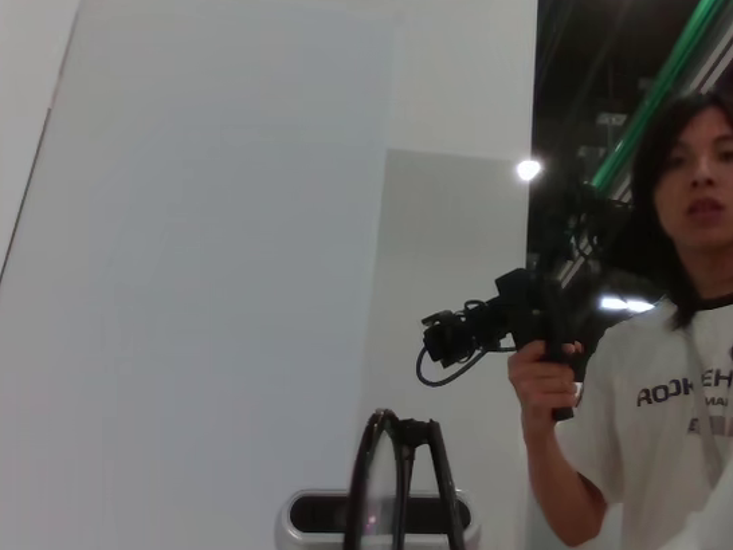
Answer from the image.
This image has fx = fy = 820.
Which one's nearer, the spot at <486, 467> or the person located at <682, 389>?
the person located at <682, 389>

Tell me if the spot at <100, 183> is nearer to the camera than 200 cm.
yes

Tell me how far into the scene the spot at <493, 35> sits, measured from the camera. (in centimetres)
about 224.0 cm

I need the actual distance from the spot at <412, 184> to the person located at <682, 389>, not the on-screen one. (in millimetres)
about 1115 mm

